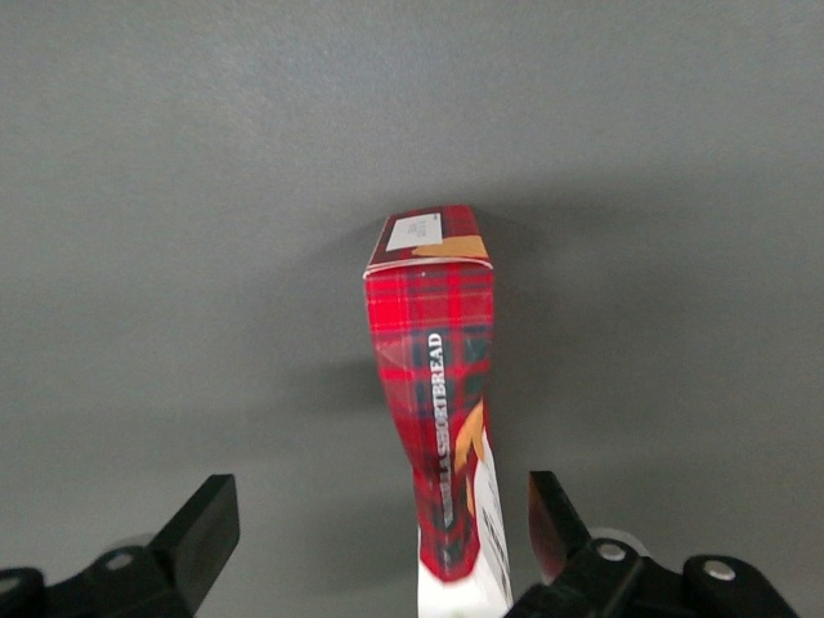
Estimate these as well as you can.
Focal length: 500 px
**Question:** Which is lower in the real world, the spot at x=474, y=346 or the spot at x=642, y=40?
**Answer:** the spot at x=642, y=40

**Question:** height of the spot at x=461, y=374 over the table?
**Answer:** 10.6cm

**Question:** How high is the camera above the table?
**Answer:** 24.6cm

